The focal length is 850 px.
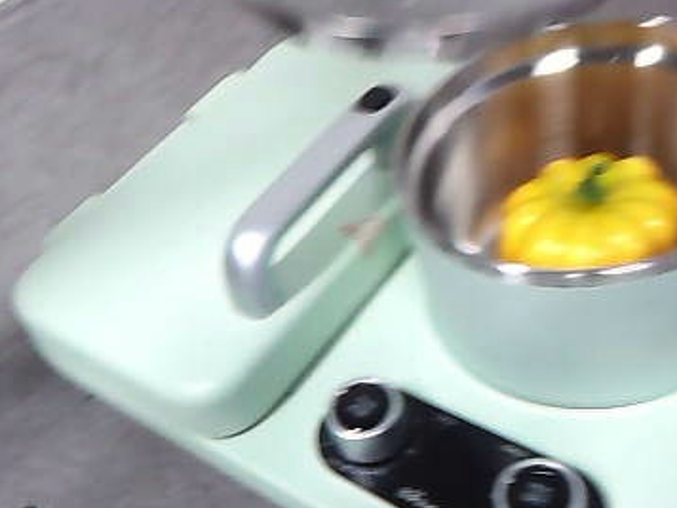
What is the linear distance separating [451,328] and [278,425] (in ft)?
0.301

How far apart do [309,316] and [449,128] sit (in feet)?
0.349

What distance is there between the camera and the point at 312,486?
0.363m

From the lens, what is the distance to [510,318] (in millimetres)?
331

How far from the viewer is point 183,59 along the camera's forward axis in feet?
2.478

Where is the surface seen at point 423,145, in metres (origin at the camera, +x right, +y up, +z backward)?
(0.037, 0.047, -0.375)

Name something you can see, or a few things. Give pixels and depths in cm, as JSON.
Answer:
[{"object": "yellow pumpkin", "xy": [594, 212], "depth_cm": 36.4}]

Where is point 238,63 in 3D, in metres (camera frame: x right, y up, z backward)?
(-0.082, 0.157, -0.731)

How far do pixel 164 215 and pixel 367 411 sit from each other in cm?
17.1

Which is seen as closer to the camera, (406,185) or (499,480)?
(499,480)

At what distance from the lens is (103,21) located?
0.841 metres

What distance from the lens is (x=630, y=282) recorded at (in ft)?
0.984

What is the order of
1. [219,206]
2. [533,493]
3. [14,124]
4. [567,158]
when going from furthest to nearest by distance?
[14,124]
[219,206]
[567,158]
[533,493]

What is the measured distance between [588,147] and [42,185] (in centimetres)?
44.1

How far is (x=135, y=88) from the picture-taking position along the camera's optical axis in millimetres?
742

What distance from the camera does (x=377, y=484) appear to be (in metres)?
0.354

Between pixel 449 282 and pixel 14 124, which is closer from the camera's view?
pixel 449 282

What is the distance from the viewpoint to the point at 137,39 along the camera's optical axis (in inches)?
31.62
